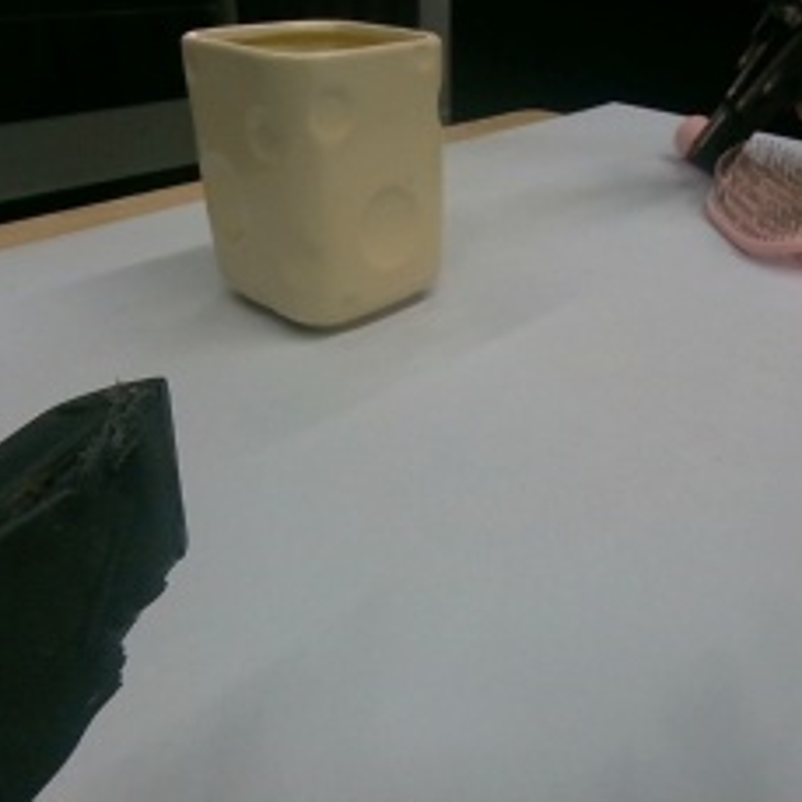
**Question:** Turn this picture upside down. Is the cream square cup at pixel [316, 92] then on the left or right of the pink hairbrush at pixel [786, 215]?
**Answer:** right

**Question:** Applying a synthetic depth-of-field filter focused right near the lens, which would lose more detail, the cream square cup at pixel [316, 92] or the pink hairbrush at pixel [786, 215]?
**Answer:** the pink hairbrush

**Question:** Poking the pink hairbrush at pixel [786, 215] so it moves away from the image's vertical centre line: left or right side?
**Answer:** left

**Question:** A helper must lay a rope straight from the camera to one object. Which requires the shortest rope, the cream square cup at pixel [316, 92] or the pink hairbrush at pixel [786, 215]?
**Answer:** the cream square cup

